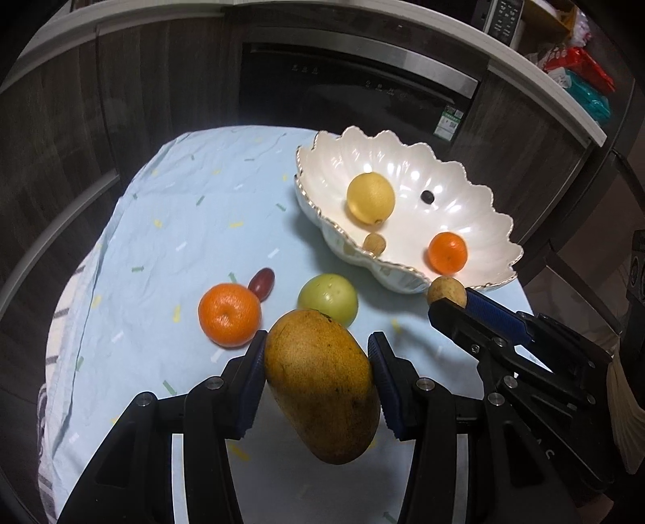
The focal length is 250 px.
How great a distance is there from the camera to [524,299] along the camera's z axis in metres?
0.256

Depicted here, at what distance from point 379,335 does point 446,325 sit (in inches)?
1.66

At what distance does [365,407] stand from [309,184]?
216 millimetres

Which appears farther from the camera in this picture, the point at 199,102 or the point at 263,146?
the point at 199,102

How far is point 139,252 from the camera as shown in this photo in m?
0.203

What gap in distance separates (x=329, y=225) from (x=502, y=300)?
248 mm

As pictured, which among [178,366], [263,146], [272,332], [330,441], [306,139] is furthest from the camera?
[306,139]

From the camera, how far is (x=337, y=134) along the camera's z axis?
22.09 inches

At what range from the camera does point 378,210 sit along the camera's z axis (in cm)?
24.4

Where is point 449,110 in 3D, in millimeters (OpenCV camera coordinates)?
(285, -356, 394)

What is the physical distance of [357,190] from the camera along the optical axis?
24.8 centimetres

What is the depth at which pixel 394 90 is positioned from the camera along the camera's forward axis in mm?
416

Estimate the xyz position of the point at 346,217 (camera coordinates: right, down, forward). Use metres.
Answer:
(0.031, -0.065, 0.276)

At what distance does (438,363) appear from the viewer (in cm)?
19.6

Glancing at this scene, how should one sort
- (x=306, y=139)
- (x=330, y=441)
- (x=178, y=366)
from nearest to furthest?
(x=330, y=441)
(x=178, y=366)
(x=306, y=139)

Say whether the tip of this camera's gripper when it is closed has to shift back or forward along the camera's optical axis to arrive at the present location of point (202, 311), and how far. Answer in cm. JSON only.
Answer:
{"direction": "forward", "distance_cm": 2.6}

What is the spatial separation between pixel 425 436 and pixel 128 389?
0.652 feet

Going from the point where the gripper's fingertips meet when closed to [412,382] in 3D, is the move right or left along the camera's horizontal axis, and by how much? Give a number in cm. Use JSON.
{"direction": "right", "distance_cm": 3.4}

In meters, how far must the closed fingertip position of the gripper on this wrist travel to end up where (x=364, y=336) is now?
0.083

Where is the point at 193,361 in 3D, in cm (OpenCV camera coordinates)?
(-9.5, 6.6, 16.1)

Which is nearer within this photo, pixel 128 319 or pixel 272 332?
pixel 272 332

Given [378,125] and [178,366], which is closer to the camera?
[178,366]

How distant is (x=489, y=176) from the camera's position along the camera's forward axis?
0.460m

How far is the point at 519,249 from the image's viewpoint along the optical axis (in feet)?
0.695

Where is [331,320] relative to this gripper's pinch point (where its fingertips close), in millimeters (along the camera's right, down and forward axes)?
(6, -14, -20)

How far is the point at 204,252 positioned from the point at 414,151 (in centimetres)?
32.8

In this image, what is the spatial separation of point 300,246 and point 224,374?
0.588ft
